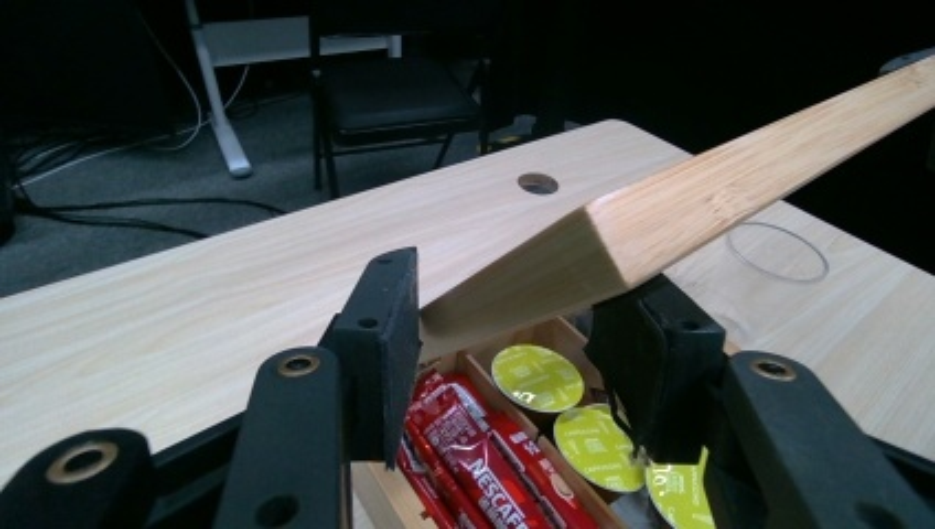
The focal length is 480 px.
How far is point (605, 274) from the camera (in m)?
0.066
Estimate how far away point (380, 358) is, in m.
0.076
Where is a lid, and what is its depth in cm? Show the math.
Pixel: (715, 199)
Edges: (666, 168), (700, 245)
Apparent size = √((700 − 666)² + (245 − 168)²) = 84 px
Real size ≈ 1.2 cm
Depth = focal length × real size ÷ apparent size = 480 × 1.2 ÷ 84 = 6.9 cm
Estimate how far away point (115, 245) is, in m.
1.356
